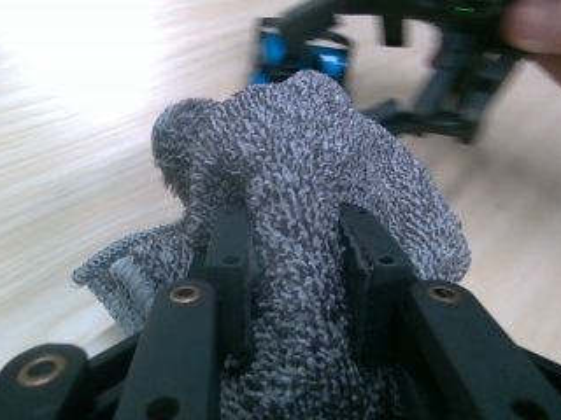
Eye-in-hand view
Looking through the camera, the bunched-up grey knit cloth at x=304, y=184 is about 0.088 metres away.
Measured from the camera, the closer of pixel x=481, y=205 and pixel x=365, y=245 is pixel x=365, y=245.
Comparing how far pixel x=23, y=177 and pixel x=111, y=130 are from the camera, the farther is pixel x=111, y=130.
